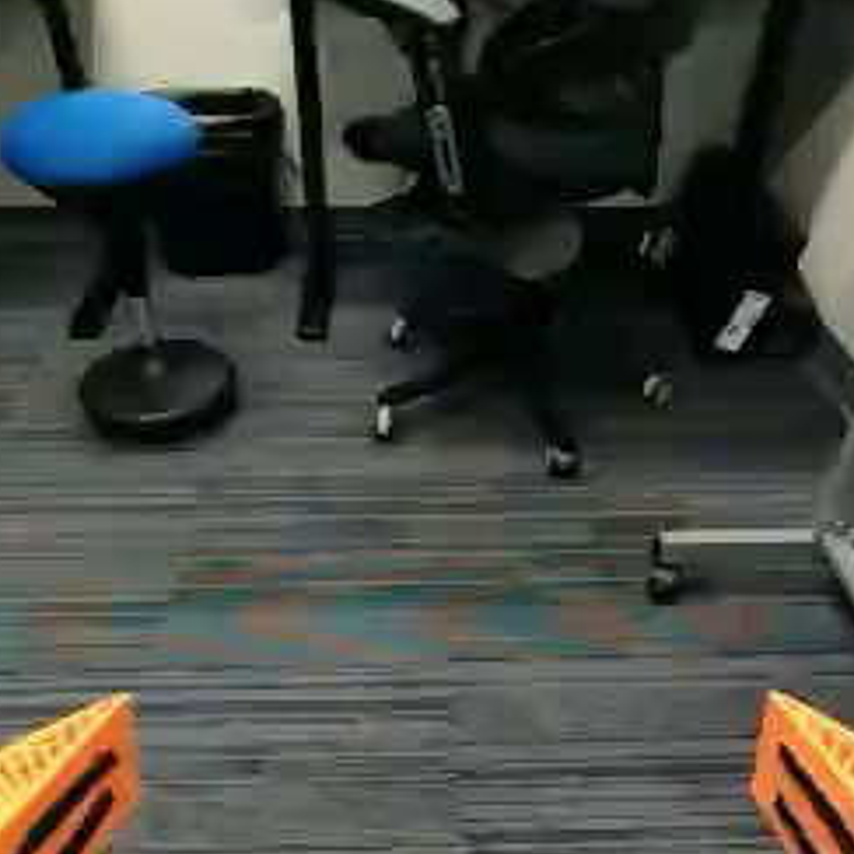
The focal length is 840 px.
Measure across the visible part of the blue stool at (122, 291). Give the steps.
Real size: about 59.2 cm
Opposite edges: (93, 93), (144, 439)
Size in the image = sqrt((144 - 93)^2 + (439 - 93)^2) = 350 px
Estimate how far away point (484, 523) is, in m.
1.492
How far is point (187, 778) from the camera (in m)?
1.099
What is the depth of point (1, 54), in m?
2.052
